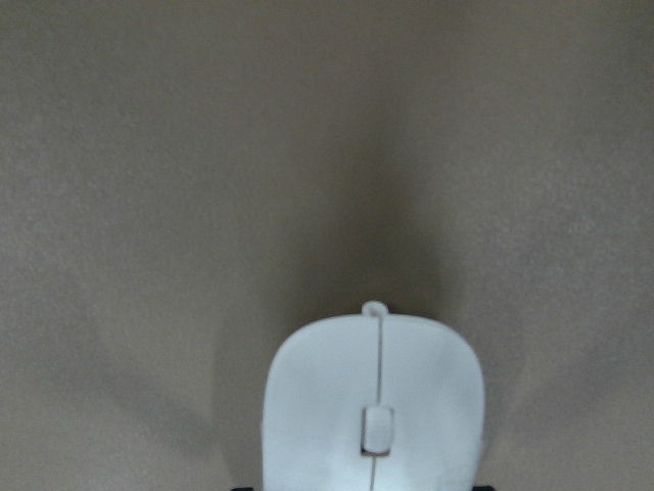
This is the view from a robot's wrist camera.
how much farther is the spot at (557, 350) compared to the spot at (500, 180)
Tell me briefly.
It's 1.2 inches farther away.
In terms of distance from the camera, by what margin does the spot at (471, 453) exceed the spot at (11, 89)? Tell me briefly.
The gap is 1.4 inches.
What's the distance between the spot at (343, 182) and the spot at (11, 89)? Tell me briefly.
The distance is about 2.7 inches.
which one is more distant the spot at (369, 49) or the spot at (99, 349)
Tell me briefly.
The farther one is the spot at (99, 349).
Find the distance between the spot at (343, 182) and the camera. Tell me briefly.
The spot at (343, 182) sits about 4.2 inches away.
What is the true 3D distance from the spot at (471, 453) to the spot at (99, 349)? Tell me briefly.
Just about 4.2 inches.
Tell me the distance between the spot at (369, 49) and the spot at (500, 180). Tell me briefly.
Best guess: 1.7 inches.
